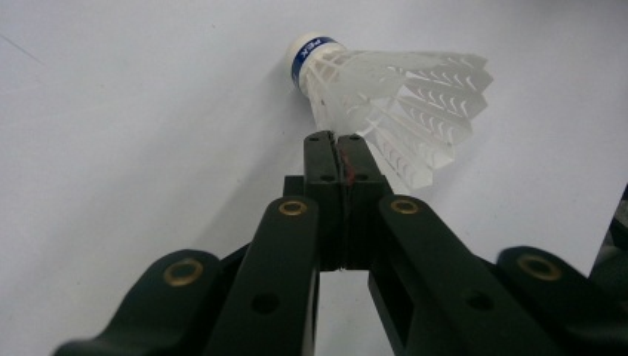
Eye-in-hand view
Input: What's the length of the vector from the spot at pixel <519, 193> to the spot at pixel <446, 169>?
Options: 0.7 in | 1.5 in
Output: 1.5 in
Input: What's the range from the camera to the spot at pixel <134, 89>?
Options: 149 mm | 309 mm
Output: 149 mm
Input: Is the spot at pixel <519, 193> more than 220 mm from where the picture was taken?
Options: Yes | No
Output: No
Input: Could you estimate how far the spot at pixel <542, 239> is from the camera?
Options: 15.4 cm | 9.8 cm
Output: 15.4 cm
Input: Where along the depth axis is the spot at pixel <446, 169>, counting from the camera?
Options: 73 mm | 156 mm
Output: 156 mm
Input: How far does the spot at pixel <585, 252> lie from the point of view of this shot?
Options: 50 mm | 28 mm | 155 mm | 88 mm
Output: 155 mm
